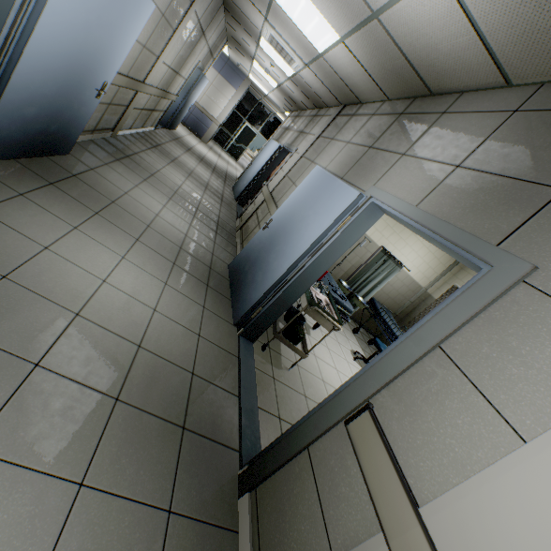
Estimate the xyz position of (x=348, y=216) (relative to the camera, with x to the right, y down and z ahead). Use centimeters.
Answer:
(73, -60, 302)

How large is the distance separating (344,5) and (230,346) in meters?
3.71

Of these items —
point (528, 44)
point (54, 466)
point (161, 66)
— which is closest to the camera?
point (54, 466)

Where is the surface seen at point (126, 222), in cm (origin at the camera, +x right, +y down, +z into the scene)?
(-182, -65, 357)

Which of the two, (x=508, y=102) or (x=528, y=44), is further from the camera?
(x=508, y=102)

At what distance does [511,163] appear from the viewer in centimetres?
188

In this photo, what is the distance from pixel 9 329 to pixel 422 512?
7.55ft

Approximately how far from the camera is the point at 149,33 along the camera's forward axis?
4024 mm

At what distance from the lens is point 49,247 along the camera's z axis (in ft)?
7.95

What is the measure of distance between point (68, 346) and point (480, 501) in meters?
2.26

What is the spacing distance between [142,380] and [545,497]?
84.7 inches

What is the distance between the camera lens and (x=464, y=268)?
25.2 feet

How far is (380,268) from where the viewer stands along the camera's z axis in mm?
6707

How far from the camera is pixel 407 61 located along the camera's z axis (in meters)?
2.98

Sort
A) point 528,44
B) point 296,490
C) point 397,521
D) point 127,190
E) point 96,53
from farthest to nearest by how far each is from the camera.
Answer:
point 127,190
point 96,53
point 528,44
point 296,490
point 397,521

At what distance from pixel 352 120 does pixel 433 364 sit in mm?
4433

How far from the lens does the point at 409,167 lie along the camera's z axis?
9.03ft

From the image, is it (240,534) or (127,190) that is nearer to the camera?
(240,534)

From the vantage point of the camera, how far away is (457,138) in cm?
244

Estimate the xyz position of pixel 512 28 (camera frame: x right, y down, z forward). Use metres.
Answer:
(1.48, -1.55, 1.86)

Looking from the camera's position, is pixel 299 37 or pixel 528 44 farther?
pixel 299 37

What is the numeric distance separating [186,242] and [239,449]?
292 centimetres

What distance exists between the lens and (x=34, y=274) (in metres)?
2.14
